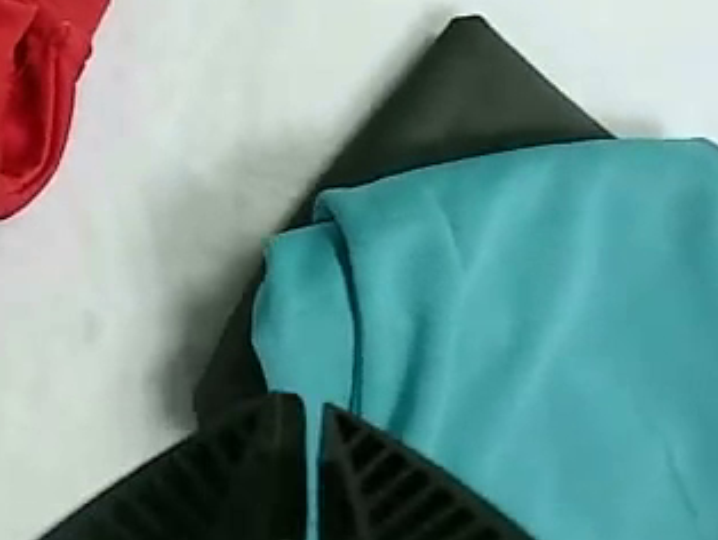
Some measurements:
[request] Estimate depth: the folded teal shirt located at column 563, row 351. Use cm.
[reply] 27.4 cm.
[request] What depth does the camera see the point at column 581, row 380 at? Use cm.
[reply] 27.6 cm.
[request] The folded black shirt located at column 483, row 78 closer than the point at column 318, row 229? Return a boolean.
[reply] false
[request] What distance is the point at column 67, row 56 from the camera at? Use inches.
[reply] The point at column 67, row 56 sits about 10.4 in away.
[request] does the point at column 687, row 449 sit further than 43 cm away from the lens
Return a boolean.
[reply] false
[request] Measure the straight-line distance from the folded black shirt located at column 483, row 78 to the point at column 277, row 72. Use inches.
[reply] Estimated: 2.3 in.
